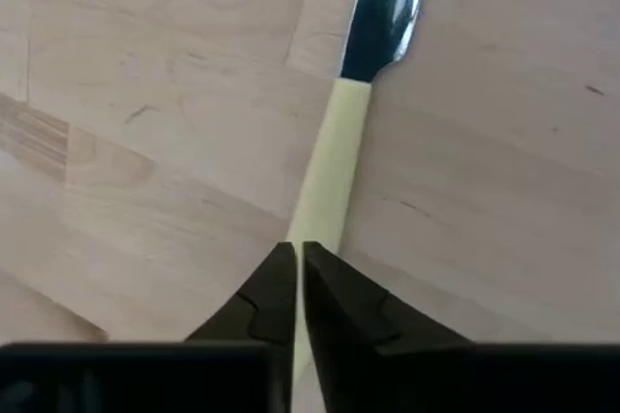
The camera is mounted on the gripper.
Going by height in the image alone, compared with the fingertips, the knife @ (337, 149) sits higher.
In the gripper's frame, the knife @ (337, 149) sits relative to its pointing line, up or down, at 0.025 meters up.
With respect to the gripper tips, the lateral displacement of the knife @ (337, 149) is 0.013 meters right.
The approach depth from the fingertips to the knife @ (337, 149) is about 0.019 meters.
